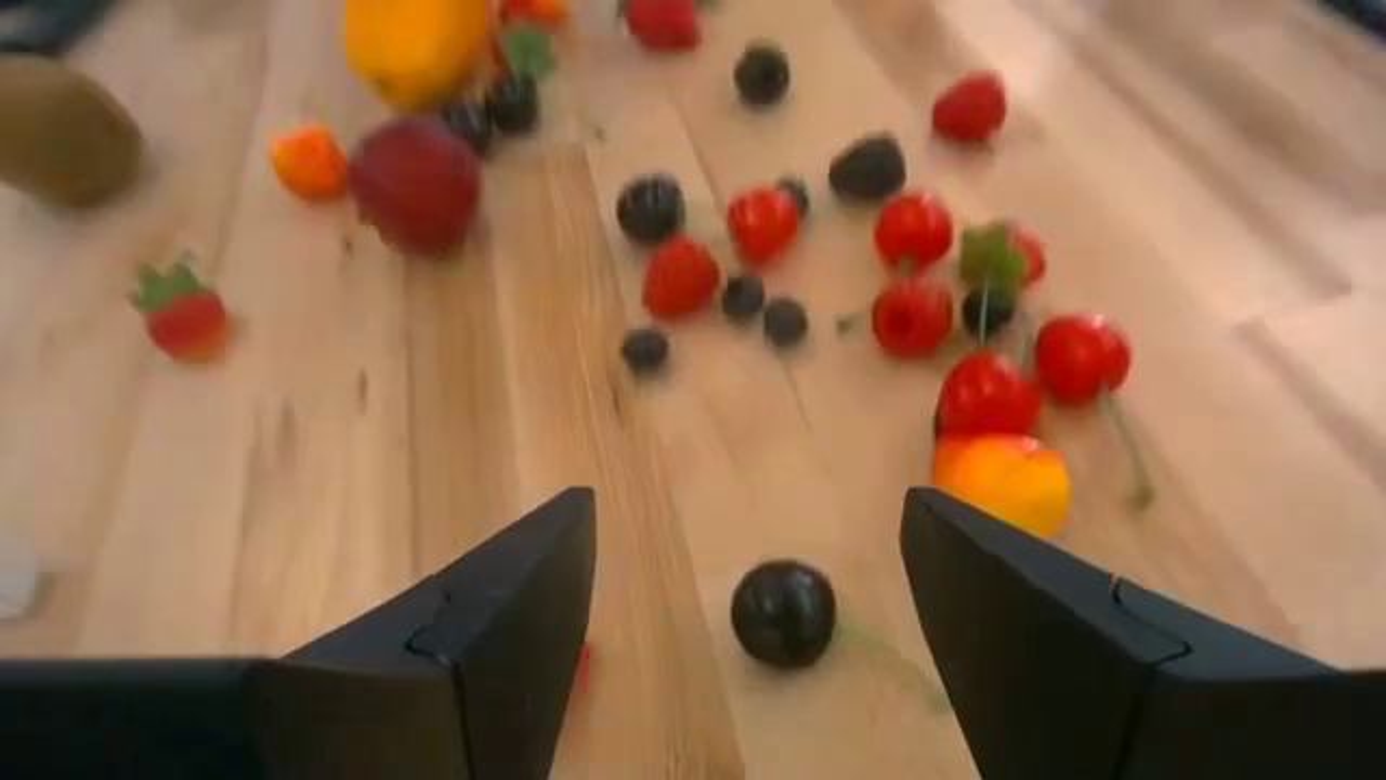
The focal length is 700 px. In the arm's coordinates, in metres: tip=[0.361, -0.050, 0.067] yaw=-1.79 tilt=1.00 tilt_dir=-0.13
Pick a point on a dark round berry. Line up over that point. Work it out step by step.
Dark round berry: pixel (652, 196)
Going straight down, the gripper lands at: (783, 641)
Error right in the picture ≈ -0.033 m
Error up in the picture ≈ 0.153 m
Picture right, in the arm's axes = (cos(yaw), sin(yaw)) = (cos(-1.79), sin(-1.79)) = (-0.217, -0.976)
Picture up, in the arm's axes = (-sin(yaw), cos(yaw)) = (0.976, -0.217)
Move = error right × picture right + error up × picture up = -0.033 × (-0.217, -0.976) + 0.153 × (0.976, -0.217) = (0.156, -0.001) m
New position = tip + move = (0.361, -0.050) + (0.156, -0.001) = (0.517, -0.051) m
Length of the move = √(0.156² + (-0.001)²) = 0.156 m
Lined up already (within 0.02 m)? 0.156 ≥ 0.02, so no
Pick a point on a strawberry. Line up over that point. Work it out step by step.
Strawberry: pixel (969, 107)
Going straight down, the gripper lands at: (783, 641)
Error right in the picture ≈ 0.085 m
Error up in the picture ≈ 0.194 m
Picture right, in the arm's axes = (cos(yaw), sin(yaw)) = (cos(-1.79), sin(-1.79)) = (-0.217, -0.976)
Picture up, in the arm's axes = (-sin(yaw), cos(yaw)) = (0.976, -0.217)
Move = error right × picture right + error up × picture up = 0.085 × (-0.217, -0.976) + 0.194 × (0.976, -0.217) = (0.171, -0.125) m
New position = tip + move = (0.361, -0.050) + (0.171, -0.125) = (0.532, -0.175) m
Length of the move = √(0.171² + (-0.125)²) = 0.212 m
Lined up already (within 0.02 m)? 0.212 ≥ 0.02, so no
